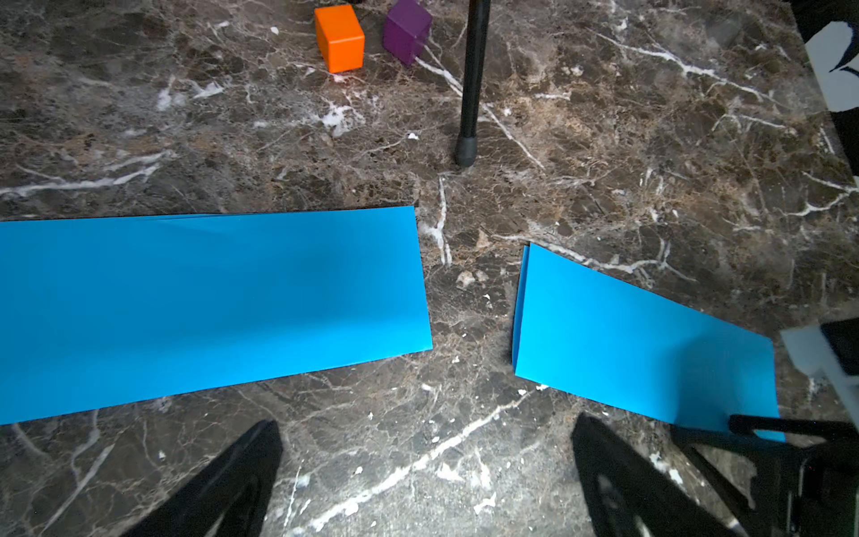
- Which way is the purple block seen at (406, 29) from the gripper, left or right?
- left
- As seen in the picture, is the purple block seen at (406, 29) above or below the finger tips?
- above
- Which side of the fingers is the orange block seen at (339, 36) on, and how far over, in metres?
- left: 0.062 m
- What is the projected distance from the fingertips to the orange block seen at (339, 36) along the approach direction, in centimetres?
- 21.3 cm
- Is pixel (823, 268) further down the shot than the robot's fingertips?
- no
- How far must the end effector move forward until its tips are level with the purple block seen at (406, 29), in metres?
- 0.235 m
